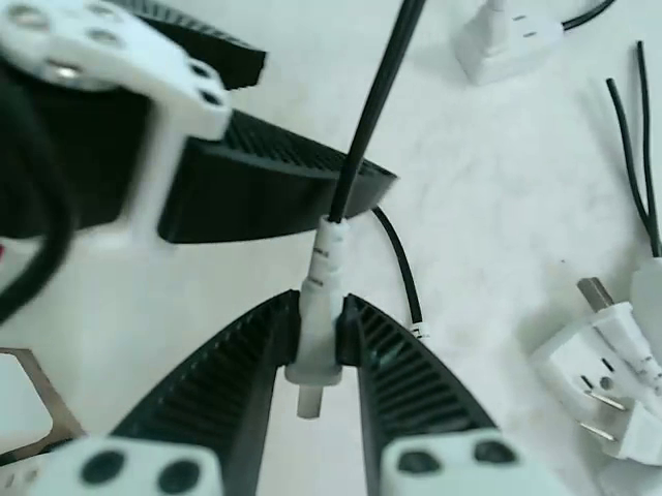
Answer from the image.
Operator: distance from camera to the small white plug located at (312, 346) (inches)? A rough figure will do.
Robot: 5 in
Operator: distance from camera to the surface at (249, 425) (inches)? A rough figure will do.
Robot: 4 in
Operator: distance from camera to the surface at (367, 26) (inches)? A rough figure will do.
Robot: 11 in
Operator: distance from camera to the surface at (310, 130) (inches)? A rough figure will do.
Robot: 10 in
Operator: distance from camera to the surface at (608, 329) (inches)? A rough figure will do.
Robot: 8 in
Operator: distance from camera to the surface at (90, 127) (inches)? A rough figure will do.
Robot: 3 in
